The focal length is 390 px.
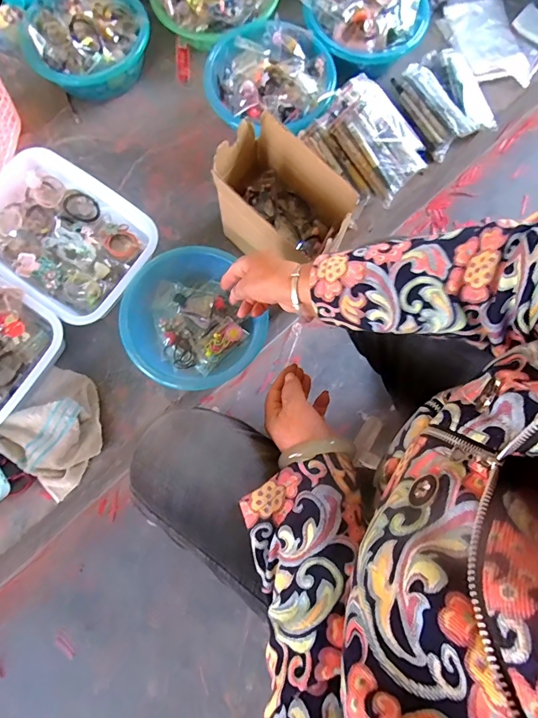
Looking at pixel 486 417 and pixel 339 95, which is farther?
pixel 339 95

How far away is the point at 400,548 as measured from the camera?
0.23 metres

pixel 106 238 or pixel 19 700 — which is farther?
pixel 19 700

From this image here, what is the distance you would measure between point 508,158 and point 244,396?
0.86 meters

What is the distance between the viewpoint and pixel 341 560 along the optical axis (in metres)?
0.31

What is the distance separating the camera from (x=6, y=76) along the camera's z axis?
0.78 metres

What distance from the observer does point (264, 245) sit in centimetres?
58.6

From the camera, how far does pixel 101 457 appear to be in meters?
0.64

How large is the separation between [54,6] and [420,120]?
2.294ft

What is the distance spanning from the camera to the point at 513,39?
0.83 meters

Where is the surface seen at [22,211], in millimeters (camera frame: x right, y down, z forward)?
(-415, -248, 661)

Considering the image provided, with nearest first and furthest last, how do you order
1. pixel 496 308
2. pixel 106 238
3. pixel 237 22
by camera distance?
pixel 496 308 → pixel 106 238 → pixel 237 22

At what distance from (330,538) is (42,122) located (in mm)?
896

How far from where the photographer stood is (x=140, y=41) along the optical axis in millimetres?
730

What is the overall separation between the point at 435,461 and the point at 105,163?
0.78 meters

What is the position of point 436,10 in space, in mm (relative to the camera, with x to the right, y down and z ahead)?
(343, -713, 813)

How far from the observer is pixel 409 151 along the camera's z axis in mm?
654

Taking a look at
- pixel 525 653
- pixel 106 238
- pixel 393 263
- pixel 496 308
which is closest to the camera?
pixel 525 653

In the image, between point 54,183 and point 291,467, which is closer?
point 291,467

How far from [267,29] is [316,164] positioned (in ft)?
1.22

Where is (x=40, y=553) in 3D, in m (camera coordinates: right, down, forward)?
(-0.448, 0.381, 0.765)

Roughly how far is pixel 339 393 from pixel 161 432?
552 mm

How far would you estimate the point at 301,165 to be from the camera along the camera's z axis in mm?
565
